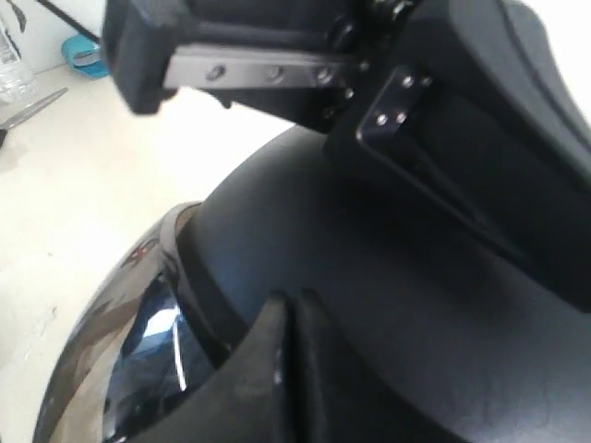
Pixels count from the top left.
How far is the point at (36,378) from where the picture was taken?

47.9 cm

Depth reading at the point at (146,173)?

66.6 cm

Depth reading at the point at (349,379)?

7.6 cm

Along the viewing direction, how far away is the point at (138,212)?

62.0 cm

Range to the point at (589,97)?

53.9 cm

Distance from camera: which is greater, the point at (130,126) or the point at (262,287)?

the point at (130,126)

